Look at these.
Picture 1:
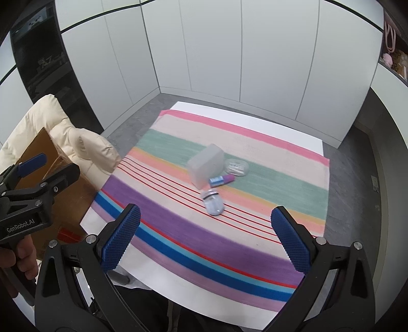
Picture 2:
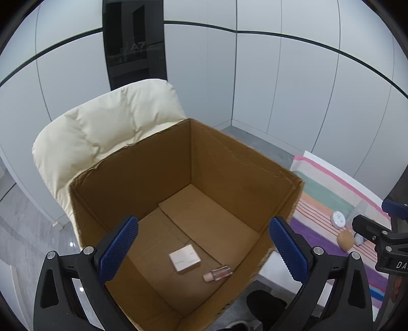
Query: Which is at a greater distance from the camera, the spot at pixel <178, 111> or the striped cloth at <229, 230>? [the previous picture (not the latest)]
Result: the spot at pixel <178, 111>
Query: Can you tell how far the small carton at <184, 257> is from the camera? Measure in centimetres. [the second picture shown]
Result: around 27.4 centimeters
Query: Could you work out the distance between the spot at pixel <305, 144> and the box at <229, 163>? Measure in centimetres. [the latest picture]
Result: around 117.6 centimeters
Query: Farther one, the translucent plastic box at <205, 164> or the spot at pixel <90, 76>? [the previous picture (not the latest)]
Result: the spot at pixel <90, 76>
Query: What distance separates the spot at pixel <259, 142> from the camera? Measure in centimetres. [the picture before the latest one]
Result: around 41.9 centimeters
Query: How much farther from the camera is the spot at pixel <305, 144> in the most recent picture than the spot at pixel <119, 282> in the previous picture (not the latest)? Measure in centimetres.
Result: 64.8 centimeters
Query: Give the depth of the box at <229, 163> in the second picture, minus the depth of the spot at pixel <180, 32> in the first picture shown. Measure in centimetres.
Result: -58.2 centimeters
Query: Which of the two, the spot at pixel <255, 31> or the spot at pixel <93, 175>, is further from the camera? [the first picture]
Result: the spot at pixel <255, 31>
